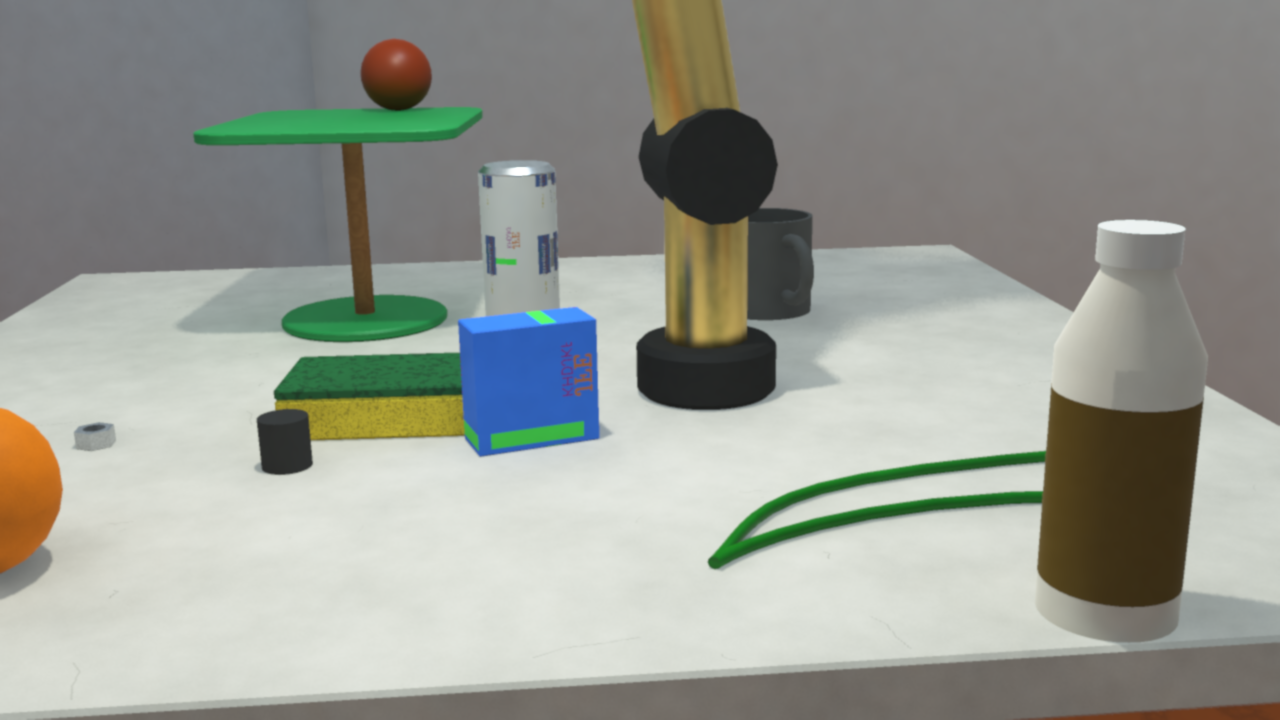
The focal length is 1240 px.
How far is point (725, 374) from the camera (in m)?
0.749
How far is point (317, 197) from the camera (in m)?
4.484
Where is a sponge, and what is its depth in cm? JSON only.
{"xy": [376, 395], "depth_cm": 70.9}
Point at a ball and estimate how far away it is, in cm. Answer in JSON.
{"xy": [396, 74], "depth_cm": 97.9}
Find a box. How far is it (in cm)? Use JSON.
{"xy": [529, 380], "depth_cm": 68.5}
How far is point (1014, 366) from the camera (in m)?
0.838
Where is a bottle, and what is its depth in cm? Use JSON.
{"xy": [1122, 443], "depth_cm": 45.6}
